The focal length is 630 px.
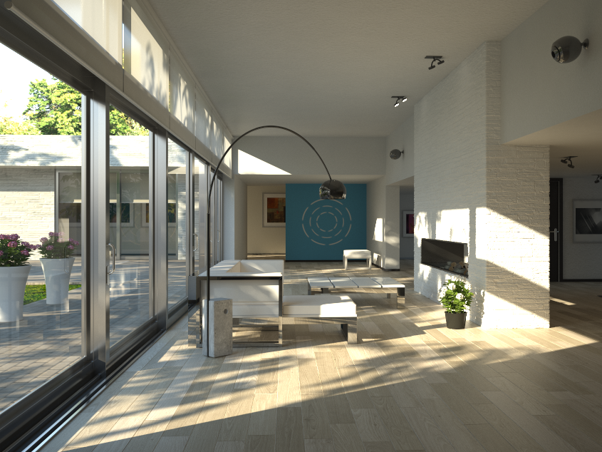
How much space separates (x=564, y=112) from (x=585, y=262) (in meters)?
7.55

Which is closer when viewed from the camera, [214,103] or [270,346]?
[270,346]

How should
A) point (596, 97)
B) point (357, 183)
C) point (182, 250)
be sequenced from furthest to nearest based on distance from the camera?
point (357, 183) > point (182, 250) > point (596, 97)

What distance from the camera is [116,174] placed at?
17.0 feet

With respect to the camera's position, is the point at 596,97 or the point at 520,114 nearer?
the point at 596,97

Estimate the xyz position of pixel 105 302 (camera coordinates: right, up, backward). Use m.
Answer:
(-1.44, -0.57, -4.72)

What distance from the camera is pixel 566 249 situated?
11711 mm

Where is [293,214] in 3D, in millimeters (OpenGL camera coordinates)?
(-196, 330, -17730)

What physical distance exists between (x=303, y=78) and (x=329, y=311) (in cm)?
383

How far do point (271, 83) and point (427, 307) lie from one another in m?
3.73

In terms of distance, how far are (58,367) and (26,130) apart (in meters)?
1.53

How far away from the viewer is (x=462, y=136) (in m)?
7.53

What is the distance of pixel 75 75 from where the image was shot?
4305 millimetres

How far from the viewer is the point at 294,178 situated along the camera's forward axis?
15.7 m

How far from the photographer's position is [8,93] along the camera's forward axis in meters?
3.39

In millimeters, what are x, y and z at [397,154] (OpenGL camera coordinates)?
(1863, 1376, -12069)

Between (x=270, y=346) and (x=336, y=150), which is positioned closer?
(x=270, y=346)

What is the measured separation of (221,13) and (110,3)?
1597 millimetres

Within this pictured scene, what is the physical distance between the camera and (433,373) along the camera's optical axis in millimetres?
4713

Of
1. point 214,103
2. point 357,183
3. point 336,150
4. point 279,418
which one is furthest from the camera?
point 357,183

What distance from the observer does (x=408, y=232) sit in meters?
18.9

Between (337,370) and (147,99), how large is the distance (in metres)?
2.84

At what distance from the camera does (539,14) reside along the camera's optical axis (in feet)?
18.3
